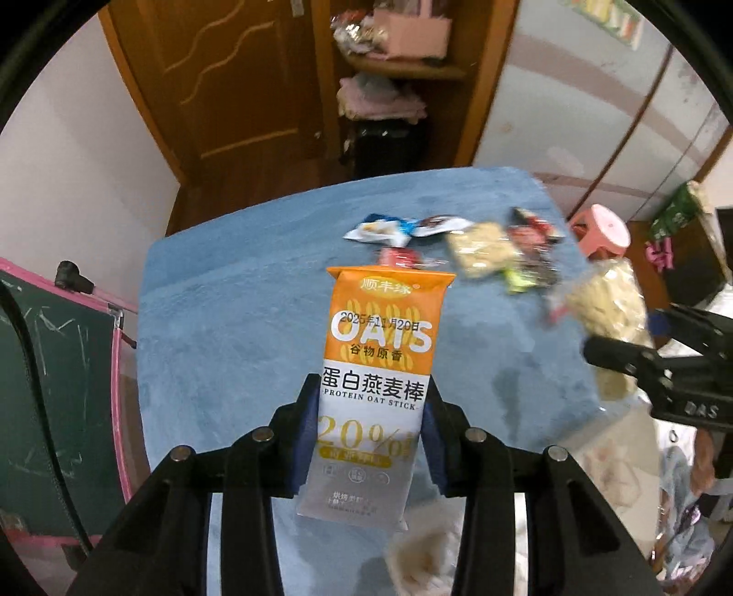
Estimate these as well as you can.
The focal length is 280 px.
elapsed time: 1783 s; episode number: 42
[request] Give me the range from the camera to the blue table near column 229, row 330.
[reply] 29.5 centimeters
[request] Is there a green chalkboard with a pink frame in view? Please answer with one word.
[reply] Yes
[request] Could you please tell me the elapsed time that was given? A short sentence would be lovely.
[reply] The elapsed time is 1783 s.
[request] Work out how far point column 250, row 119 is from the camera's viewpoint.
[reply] 102.4 centimeters
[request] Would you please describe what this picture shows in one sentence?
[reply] A black gripper holds up a packaged snack bar above a blue surface scattered with other small packets, with a second gripper at the right, a chalkboard at the left and a wooden door in the background.
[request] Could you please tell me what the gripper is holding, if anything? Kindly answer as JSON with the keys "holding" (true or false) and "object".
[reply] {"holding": true, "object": "orange and white packaged protein oat stick"}
